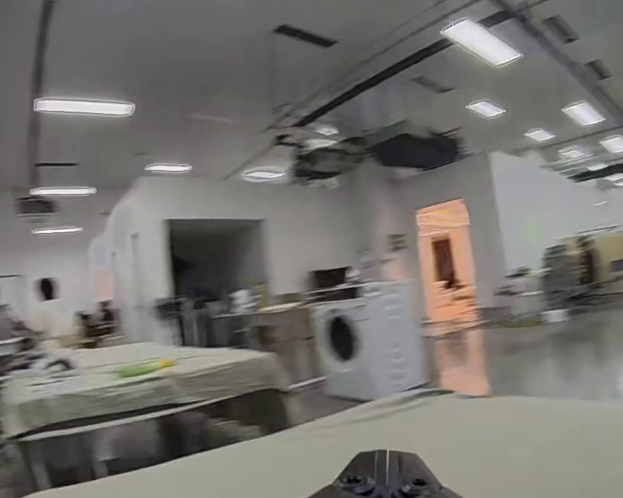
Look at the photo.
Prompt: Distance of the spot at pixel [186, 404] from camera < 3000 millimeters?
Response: Yes

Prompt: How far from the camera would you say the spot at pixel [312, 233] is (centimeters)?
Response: 769.3

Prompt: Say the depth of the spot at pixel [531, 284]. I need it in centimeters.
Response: 606.3

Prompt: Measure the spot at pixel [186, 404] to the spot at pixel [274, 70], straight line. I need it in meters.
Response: 5.325

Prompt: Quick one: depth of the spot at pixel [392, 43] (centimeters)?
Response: 530.8

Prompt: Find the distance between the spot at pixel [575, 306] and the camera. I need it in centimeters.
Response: 566.2

